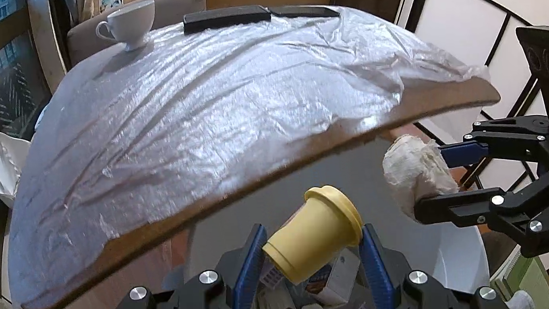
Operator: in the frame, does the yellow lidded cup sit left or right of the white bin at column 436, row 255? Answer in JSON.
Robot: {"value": "left"}
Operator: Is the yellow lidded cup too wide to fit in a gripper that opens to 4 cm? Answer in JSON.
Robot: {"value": false}
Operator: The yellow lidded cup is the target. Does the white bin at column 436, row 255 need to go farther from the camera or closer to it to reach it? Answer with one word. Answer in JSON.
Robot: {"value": "closer"}
